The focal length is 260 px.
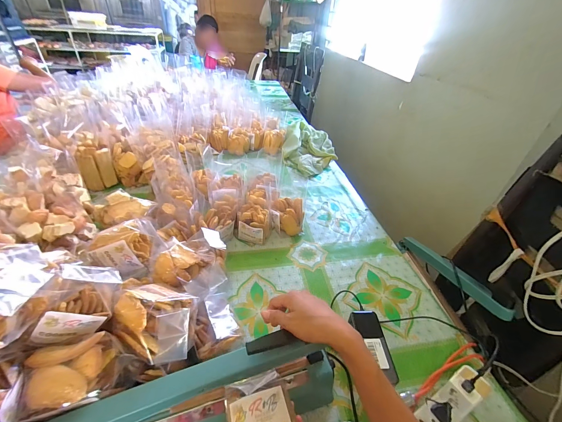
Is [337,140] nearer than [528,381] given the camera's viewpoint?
No

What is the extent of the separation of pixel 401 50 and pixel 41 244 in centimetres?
184.4

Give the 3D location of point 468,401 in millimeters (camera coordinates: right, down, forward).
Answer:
(281, 285, 385)

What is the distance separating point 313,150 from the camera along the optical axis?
1.136 metres

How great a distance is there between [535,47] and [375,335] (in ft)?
2.970

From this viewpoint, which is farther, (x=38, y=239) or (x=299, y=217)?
(x=299, y=217)

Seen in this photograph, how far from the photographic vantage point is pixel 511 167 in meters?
0.734

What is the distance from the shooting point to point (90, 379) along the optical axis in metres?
0.323

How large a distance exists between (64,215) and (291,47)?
240.2 centimetres

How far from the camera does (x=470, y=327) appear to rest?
2.280 ft

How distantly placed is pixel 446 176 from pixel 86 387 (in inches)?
49.22

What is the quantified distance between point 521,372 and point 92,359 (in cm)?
83.8

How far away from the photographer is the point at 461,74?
101.6 cm

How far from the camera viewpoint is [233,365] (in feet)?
1.157

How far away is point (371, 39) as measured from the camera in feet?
5.597

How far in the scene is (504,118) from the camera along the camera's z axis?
0.802 meters

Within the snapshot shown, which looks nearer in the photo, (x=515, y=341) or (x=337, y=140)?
(x=515, y=341)

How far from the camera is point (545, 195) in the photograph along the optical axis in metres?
0.581

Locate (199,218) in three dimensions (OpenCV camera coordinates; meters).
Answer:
(-0.208, 0.020, 0.663)

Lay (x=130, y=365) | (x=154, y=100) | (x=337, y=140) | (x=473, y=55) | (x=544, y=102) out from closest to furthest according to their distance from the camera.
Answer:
(x=130, y=365), (x=544, y=102), (x=473, y=55), (x=154, y=100), (x=337, y=140)

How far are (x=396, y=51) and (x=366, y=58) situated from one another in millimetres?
210

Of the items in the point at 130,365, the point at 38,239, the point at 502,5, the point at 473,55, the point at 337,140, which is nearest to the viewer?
the point at 130,365

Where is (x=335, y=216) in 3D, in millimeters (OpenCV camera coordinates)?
(176, 17, 838)
